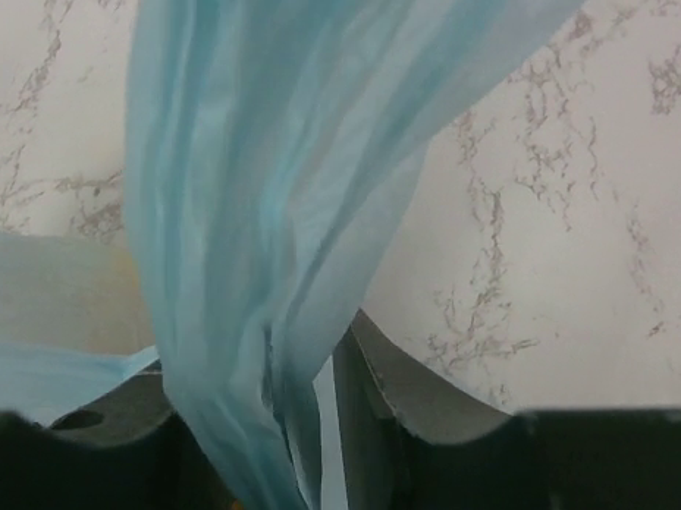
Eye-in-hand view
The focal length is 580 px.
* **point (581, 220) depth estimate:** 423 millimeters
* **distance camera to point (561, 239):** 419 millimeters
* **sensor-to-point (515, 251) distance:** 418 millimeters
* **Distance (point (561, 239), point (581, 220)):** 22 millimeters
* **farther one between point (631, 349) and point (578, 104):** point (578, 104)
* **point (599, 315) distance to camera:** 401 millimeters
